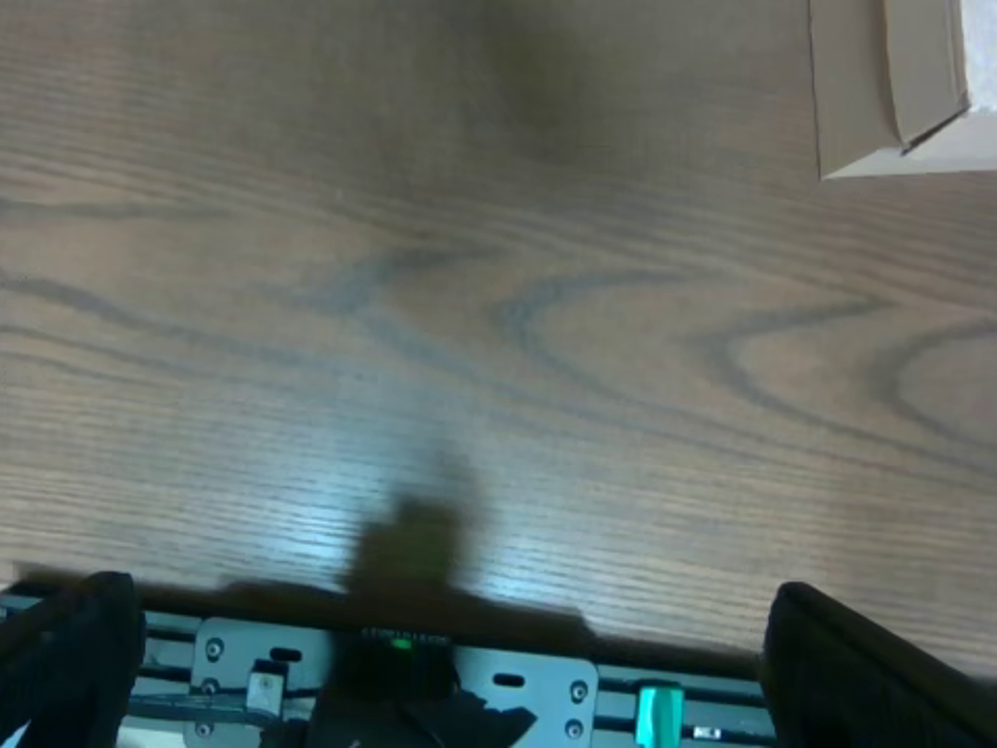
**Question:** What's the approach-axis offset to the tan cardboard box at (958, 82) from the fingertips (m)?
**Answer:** 0.219 meters

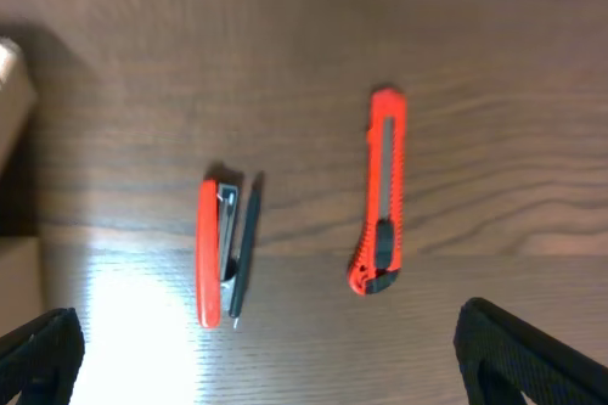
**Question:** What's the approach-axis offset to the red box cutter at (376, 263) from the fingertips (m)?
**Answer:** 0.169 meters

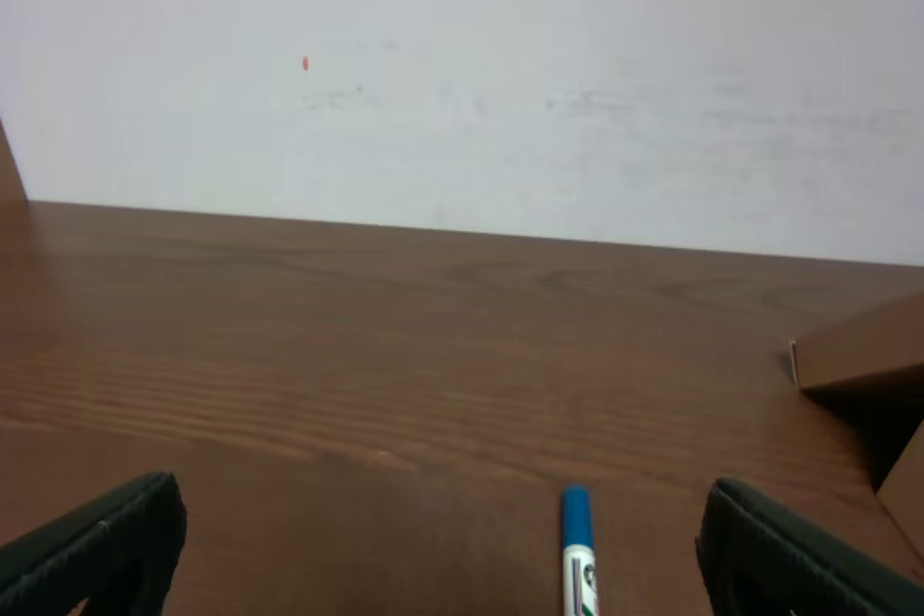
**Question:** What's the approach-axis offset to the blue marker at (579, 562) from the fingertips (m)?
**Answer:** 0.109 meters

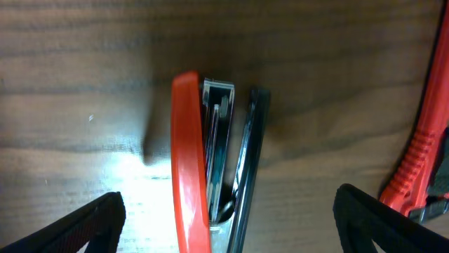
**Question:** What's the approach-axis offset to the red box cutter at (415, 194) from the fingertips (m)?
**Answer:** 0.022 meters

